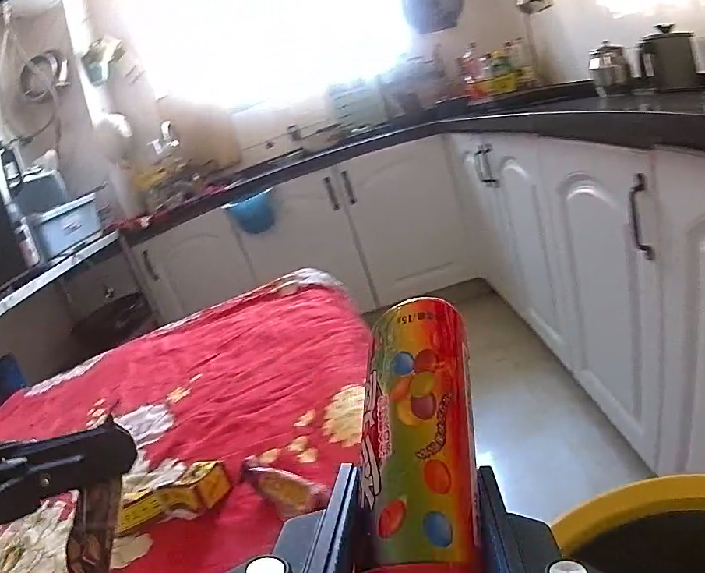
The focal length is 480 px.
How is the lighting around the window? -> Very bright and overexposed
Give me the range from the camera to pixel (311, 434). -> 39.0 centimeters.
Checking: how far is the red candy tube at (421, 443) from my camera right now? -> 10.1 centimeters.
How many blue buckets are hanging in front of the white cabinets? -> There is one blue bucket hanging there.
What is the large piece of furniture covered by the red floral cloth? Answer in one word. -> Table
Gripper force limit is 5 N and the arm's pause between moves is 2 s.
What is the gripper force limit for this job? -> 5 N
